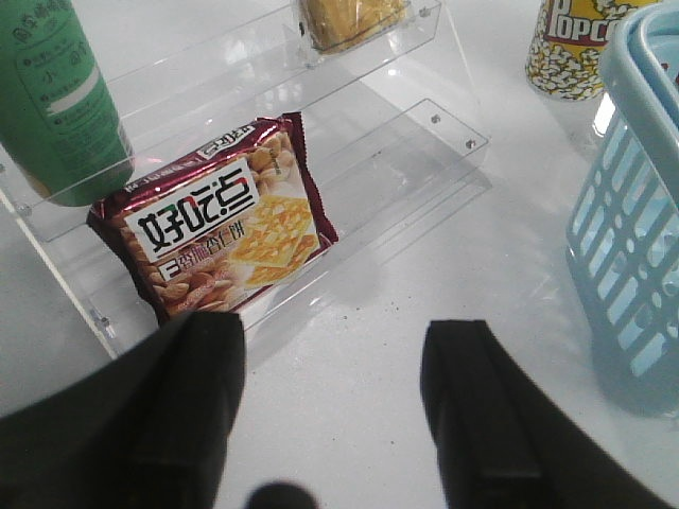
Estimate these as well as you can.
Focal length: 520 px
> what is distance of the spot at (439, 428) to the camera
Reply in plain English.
The distance from the camera to the spot at (439, 428) is 9.8 cm.
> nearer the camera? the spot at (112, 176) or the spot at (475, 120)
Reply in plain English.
Of the spot at (475, 120) and the spot at (112, 176), the one nearer the lens is the spot at (112, 176).
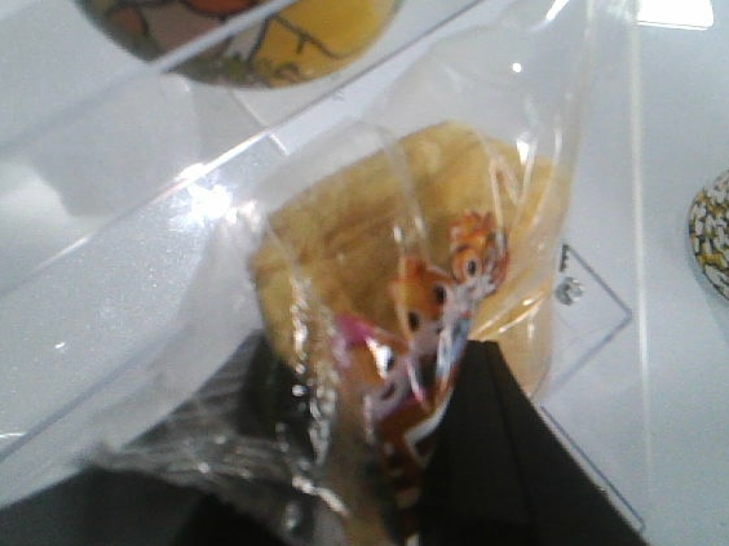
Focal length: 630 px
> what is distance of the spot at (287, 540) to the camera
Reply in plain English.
The distance from the camera to the spot at (287, 540) is 8.3 cm.
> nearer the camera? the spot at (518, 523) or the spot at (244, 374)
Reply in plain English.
Of the spot at (244, 374) and the spot at (518, 523), the one nearer the lens is the spot at (518, 523).
